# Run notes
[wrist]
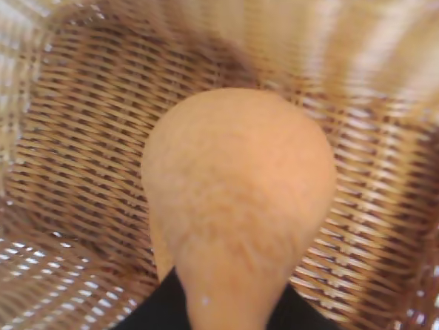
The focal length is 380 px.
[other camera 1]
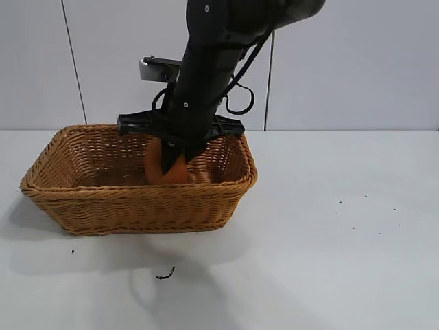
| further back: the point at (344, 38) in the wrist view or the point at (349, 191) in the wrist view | The point at (349, 191) in the wrist view |
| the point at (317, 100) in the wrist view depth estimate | 6.9 in |
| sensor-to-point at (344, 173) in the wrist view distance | 6.8 in |
